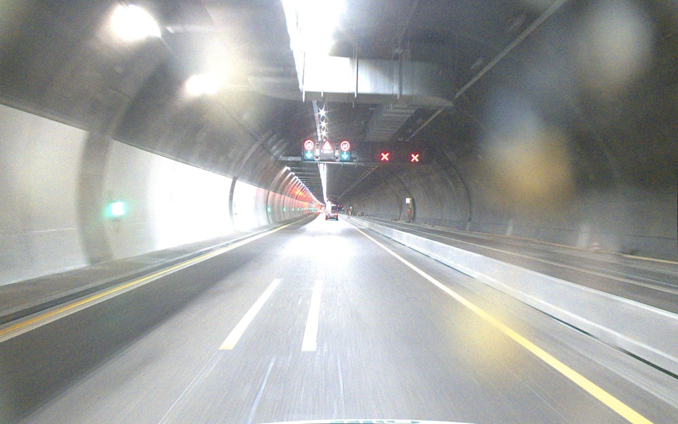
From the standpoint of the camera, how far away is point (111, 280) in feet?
37.0

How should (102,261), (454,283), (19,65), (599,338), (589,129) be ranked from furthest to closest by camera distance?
(589,129)
(102,261)
(454,283)
(19,65)
(599,338)

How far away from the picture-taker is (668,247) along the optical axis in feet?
60.4

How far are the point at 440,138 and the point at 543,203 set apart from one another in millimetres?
12613

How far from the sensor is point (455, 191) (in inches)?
1907

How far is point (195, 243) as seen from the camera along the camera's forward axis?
22.1 metres

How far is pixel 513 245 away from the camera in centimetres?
2649

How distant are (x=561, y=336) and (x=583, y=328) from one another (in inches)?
27.7

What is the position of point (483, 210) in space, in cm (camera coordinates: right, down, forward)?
(992, 13, 4082)

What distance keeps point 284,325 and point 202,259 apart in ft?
33.9

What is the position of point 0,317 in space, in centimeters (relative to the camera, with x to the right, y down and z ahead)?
(-445, 134, 737)

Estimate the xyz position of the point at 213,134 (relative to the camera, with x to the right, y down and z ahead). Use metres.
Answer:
(-5.49, -2.95, 23.82)

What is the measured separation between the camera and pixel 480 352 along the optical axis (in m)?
6.33

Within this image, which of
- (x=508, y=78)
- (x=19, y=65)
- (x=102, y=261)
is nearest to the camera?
(x=19, y=65)

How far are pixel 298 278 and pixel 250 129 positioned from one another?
18.0 metres

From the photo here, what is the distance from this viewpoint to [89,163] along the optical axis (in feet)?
45.0

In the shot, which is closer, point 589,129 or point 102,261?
point 102,261

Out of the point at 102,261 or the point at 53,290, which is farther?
the point at 102,261

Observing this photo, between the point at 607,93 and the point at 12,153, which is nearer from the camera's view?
the point at 12,153

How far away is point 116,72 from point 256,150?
22.1m

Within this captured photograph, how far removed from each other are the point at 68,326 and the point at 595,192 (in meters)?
21.4

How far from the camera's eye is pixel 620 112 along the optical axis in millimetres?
19049

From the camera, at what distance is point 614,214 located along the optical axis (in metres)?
22.1
